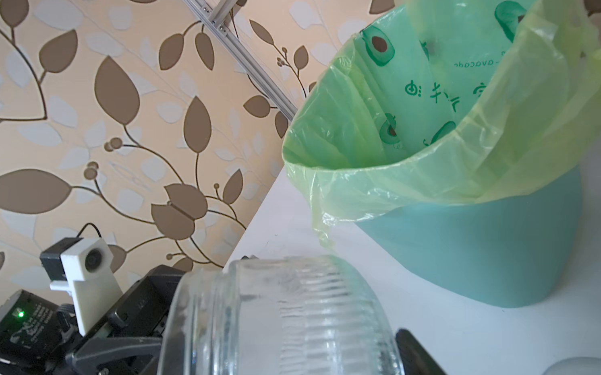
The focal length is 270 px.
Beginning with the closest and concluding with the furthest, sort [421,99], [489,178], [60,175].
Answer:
[489,178] < [421,99] < [60,175]

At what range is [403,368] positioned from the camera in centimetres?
7.6

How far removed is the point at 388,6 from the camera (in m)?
0.526

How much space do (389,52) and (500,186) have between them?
9.12 inches

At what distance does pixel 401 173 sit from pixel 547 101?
0.280 ft

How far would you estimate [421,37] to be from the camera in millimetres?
307

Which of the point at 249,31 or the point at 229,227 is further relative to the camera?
the point at 229,227

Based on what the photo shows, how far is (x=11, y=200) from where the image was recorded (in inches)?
22.49

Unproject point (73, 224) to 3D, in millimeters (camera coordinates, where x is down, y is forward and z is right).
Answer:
(86, 635, -560)

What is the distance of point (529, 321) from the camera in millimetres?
289

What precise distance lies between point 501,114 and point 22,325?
44.6 centimetres

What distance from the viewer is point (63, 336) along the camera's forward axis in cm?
28.8

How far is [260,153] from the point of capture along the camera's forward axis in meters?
0.924

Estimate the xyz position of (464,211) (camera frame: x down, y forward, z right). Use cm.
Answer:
(1.6, 19.3, 11.3)

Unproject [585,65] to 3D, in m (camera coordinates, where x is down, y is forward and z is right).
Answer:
(-0.064, 0.161, 0.160)

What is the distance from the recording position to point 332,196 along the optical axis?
223 millimetres

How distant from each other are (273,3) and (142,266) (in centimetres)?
72.6

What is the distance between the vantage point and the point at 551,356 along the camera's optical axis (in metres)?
0.265

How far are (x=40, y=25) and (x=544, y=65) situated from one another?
0.892 m

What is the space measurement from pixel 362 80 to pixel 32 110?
729 mm

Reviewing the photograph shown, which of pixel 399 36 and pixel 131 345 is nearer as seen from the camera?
pixel 131 345

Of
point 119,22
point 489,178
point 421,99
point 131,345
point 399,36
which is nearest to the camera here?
point 489,178
